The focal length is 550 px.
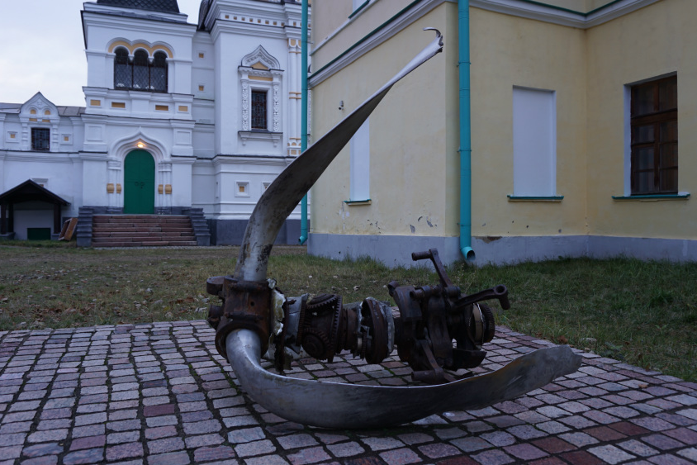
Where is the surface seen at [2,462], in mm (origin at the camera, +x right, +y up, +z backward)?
(-1426, -947, -2277)

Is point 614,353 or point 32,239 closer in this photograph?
point 614,353

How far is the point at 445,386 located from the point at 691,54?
7380mm

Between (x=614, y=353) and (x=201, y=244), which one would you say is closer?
(x=614, y=353)

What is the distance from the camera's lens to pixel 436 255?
318 cm

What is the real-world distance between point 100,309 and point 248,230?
3.65 metres

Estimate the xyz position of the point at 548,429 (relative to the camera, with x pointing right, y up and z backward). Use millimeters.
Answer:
(946, -932, -2637)

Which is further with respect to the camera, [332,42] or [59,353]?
[332,42]

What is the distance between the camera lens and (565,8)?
8.73 meters

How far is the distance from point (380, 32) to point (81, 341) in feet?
23.7

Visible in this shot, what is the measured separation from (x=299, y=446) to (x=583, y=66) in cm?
859

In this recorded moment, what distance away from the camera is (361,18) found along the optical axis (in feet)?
33.8

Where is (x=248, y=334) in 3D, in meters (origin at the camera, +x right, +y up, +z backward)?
(-0.50, -0.51, -2.76)

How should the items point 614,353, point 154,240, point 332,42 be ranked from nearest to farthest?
point 614,353 → point 332,42 → point 154,240

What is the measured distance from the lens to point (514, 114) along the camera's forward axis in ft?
27.8

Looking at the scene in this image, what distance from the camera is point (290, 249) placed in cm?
1733

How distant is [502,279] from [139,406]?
16.6 feet

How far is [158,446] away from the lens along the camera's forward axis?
2431 millimetres

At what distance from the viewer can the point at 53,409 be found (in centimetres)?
287

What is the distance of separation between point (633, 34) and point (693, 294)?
4.61 metres

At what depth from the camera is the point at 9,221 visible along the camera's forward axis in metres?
21.9

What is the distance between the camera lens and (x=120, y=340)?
175 inches

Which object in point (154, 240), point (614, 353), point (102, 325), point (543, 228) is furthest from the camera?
point (154, 240)
